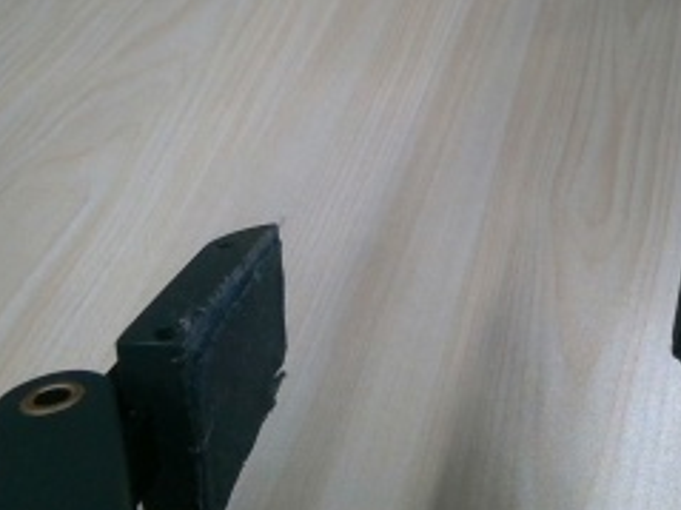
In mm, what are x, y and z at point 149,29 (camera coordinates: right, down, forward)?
(-76, -91, 257)

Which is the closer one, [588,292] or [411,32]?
[588,292]

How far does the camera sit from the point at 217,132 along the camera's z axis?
0.730 ft

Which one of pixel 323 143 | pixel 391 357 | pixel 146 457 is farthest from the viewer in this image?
pixel 323 143

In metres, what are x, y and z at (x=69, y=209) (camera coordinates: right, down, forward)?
(-0.085, -0.015, 0.209)

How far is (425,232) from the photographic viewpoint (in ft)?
0.628

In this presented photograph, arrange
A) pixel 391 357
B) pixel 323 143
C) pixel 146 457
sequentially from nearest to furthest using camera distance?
1. pixel 146 457
2. pixel 391 357
3. pixel 323 143

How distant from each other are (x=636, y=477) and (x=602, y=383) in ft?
0.081

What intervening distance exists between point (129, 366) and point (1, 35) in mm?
240

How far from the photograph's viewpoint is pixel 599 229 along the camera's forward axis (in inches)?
7.30

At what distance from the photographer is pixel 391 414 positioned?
0.162m

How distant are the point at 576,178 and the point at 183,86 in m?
0.146

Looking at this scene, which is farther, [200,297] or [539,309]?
[539,309]

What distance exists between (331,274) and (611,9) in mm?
168

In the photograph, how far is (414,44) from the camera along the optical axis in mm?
240

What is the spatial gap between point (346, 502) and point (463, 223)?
0.289 ft

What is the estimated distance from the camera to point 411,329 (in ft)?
0.572

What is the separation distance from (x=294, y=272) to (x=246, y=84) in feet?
0.280

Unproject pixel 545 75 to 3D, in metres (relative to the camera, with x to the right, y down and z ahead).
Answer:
(0.078, -0.068, 0.224)

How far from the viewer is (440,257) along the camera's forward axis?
0.186 m

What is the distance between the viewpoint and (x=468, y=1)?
0.824 ft

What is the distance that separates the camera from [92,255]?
199mm

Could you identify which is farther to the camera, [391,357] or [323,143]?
[323,143]
